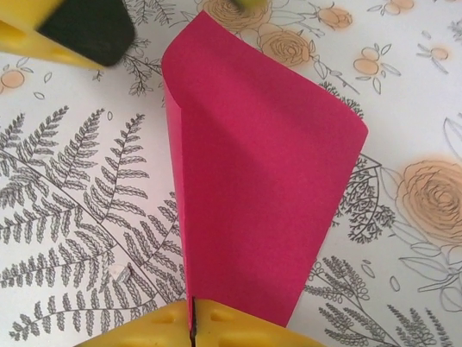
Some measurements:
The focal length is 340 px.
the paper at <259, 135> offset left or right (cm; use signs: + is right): 3.1
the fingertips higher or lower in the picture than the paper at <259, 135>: lower
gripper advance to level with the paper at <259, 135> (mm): 77
